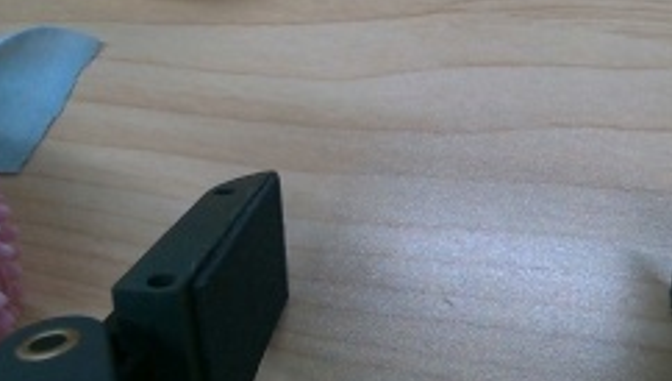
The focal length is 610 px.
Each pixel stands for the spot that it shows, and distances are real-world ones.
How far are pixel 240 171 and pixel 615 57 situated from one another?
8.2 cm

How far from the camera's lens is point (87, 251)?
11.6 cm

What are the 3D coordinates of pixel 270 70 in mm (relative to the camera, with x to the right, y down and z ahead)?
(-13, -25, 131)

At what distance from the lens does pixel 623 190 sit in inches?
4.21

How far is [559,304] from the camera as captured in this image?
9.8 cm

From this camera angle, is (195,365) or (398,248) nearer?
(195,365)

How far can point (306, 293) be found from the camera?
0.349 ft

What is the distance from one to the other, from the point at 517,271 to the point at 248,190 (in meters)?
0.049

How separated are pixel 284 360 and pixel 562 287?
0.159 feet

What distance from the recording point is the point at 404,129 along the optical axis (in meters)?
0.120

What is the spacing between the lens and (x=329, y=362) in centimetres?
10.0

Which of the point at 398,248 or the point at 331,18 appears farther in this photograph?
the point at 331,18

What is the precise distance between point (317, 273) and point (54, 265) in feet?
0.153

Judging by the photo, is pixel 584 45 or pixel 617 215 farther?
pixel 584 45

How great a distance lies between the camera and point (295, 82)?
0.423ft

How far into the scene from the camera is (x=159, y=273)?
0.068 m

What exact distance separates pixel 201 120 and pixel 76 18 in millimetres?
43

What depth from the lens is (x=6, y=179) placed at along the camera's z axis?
0.126 metres

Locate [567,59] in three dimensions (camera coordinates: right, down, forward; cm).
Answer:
(5.0, -2.8, 12.4)

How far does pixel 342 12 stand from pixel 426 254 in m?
0.062

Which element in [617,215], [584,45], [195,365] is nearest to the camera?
[195,365]

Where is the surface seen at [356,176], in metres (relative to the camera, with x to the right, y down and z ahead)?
(0.004, -0.003, 0.116)

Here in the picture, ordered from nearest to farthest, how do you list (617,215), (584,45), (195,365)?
(195,365) < (617,215) < (584,45)
